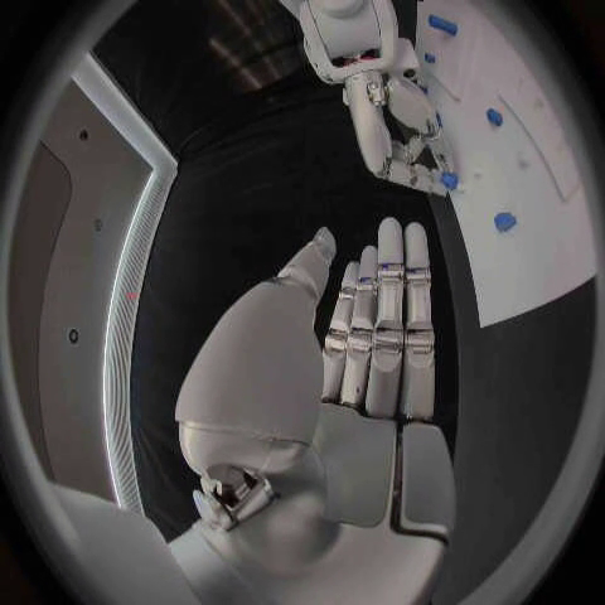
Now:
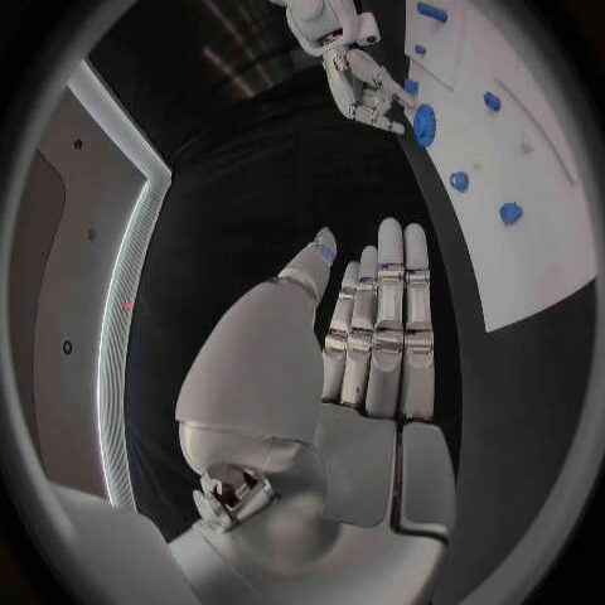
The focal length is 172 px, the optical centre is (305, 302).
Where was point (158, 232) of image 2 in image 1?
[164, 222]
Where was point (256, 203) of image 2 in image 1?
[263, 196]
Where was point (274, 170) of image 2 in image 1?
[281, 163]
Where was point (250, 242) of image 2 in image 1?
[257, 234]
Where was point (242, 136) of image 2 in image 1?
[249, 128]
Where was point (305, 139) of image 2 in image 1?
[313, 133]
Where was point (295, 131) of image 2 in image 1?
[303, 125]
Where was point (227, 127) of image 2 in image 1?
[234, 119]
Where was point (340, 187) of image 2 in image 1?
[347, 182]
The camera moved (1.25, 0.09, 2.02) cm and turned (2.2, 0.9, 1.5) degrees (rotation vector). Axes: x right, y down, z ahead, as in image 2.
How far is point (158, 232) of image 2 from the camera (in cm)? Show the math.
Match in image 1: (164, 222)
Lens distortion: too large to triangulate
Estimated depth ≈ 97.6 cm
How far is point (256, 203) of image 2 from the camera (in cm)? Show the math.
Match in image 1: (263, 196)
Lens distortion: too large to triangulate
Estimated depth ≈ 81.9 cm
